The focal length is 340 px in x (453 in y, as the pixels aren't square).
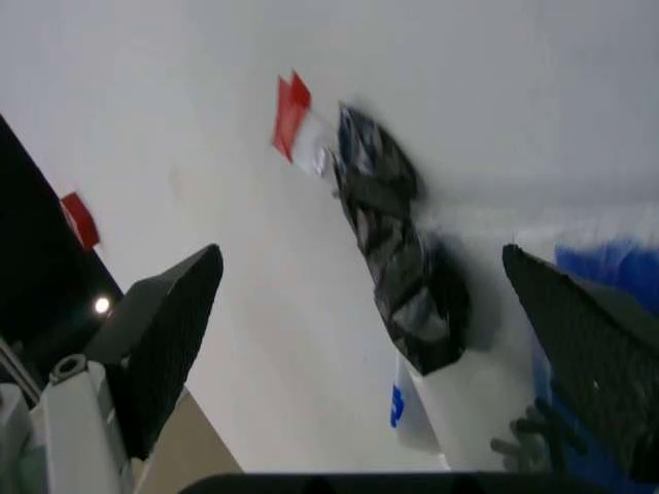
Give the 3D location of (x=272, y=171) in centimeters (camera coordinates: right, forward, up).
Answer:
(-4.8, 30.2, 5.3)

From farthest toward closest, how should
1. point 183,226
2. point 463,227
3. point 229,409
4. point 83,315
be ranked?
point 83,315, point 229,409, point 183,226, point 463,227

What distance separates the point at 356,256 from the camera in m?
0.266

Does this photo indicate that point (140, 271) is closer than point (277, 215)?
No

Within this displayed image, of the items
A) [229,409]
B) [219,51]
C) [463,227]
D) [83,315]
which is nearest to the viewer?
[463,227]

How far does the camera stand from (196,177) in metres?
0.407

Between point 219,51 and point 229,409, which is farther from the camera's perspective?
point 229,409

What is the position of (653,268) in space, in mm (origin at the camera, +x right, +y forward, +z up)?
(131, 131, -5)

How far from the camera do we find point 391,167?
20.4cm

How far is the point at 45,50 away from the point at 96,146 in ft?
0.487

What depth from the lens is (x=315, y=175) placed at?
0.266 metres

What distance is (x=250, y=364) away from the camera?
1.682ft

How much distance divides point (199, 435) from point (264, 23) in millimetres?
2091

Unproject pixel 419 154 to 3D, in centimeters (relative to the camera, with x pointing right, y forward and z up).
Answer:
(5.6, 19.7, 4.2)

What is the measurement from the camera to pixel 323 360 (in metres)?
0.361

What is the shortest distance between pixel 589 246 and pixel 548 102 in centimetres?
5.1

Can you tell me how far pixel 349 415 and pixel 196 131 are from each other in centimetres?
28.9

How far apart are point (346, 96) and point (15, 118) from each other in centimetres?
117.3

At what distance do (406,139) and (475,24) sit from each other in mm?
58

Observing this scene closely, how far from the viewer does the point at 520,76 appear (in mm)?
151

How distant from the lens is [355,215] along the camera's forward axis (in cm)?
22.0

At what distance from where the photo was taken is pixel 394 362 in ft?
0.917

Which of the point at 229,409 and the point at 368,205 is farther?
the point at 229,409
